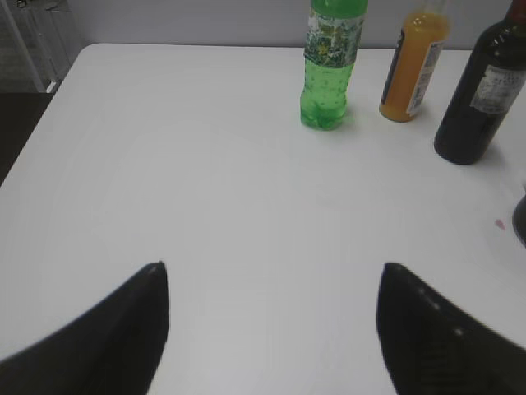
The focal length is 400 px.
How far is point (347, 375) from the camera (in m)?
0.295
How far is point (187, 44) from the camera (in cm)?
61.1
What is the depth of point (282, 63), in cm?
58.2
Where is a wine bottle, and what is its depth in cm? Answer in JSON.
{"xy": [494, 77], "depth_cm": 37.6}
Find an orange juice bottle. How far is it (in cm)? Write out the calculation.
Position in the image: (424, 33)
Opposite edges: (395, 52), (435, 65)
Apparent size = √((435 − 395)² + (65 − 52)²) = 42 px
Real size ≈ 4.5 cm
Depth = focal length × real size / apparent size = 400 × 4.5 / 42 = 42.9 cm
